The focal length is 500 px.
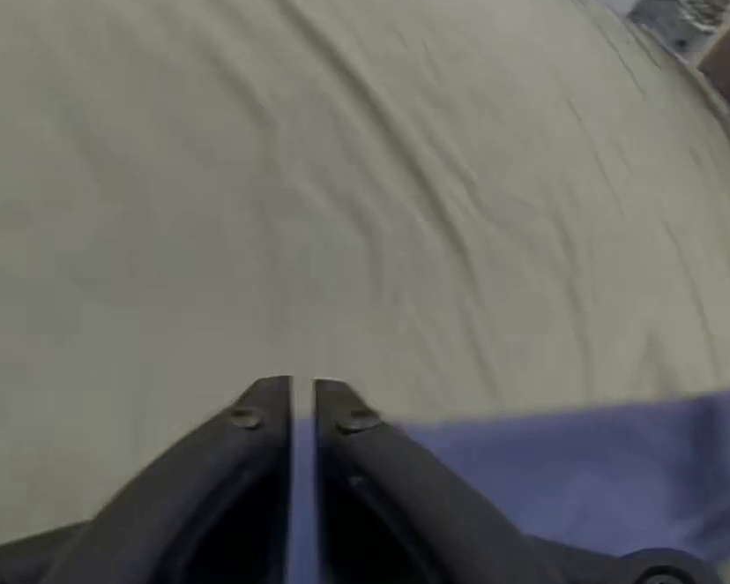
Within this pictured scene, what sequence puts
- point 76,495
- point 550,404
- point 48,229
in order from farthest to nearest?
1. point 550,404
2. point 48,229
3. point 76,495

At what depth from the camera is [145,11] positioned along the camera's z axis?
26.4 cm

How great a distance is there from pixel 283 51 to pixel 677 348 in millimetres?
396

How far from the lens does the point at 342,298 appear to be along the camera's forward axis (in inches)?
9.41

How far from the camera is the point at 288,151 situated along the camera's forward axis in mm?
266

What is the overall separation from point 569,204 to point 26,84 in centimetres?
39.6

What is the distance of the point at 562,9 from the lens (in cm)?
71.6

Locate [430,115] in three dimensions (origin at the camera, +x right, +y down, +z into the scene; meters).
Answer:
(0.051, -0.130, 0.356)

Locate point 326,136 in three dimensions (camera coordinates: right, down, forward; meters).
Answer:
(-0.022, -0.092, 0.288)

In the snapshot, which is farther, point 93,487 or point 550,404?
point 550,404

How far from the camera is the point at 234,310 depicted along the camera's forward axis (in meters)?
0.207

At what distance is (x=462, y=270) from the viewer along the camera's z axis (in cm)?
29.2

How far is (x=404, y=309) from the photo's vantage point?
0.256 meters

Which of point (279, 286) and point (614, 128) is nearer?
point (279, 286)

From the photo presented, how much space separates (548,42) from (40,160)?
2.039 feet

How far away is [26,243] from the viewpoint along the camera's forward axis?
0.169 meters

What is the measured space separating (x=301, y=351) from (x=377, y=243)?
0.081m

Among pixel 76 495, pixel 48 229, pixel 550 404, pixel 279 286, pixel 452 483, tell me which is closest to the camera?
pixel 452 483

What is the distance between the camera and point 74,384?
0.158 m

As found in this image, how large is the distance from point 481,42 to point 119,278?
44.9 cm

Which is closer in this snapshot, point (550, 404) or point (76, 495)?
point (76, 495)

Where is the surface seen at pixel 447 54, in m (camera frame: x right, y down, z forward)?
(0.081, -0.216, 0.424)

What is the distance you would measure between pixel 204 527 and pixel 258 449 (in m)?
0.019
